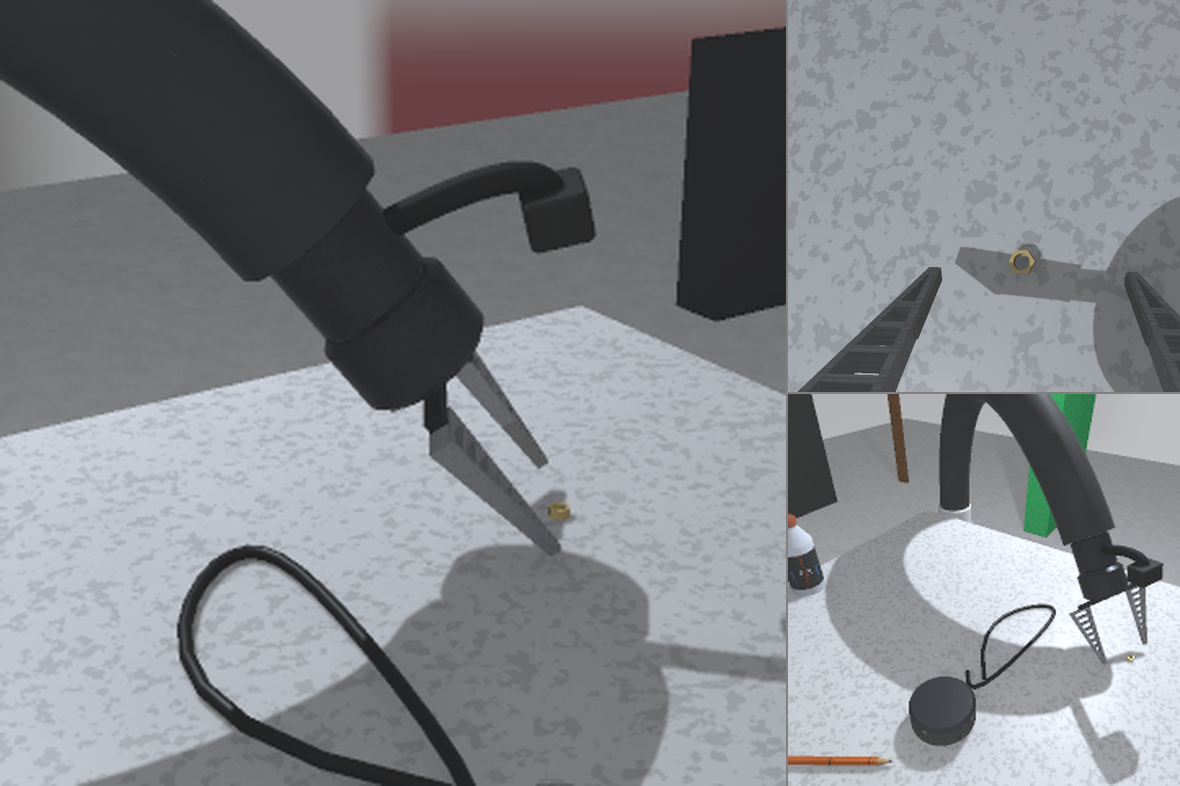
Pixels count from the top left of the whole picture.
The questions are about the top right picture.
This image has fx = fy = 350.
Operator: How far off is the nut from the hand's fingertips?
Robot: Approx. 1.2 cm.
